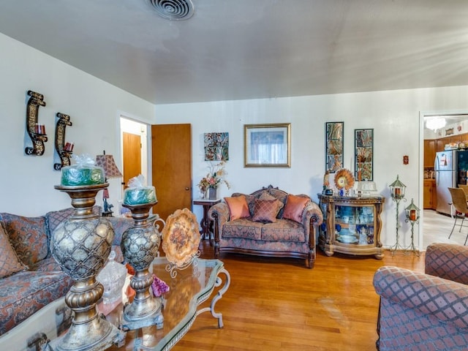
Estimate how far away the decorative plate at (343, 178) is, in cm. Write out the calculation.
Edges: (345, 168), (345, 190)
Actual size ≈ 32.0 cm
Size in the image = 190 − 168 = 22 px
Focal length ≈ 230 px
Distance from the camera = focal length × actual size / size in the image = 230 × 32.0 / 22 = 334.5 cm
